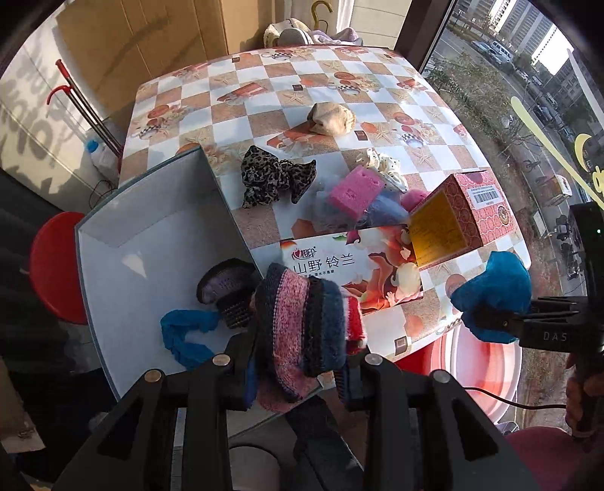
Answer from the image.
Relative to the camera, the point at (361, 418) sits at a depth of 65.8 centimetres.
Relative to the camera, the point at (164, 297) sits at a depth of 27.7 centimetres.
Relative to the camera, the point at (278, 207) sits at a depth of 32.2 centimetres.
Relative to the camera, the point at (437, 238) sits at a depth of 22.8 centimetres.
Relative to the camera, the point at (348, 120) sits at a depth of 33.0 centimetres.
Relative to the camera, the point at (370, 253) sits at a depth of 24.2 centimetres.
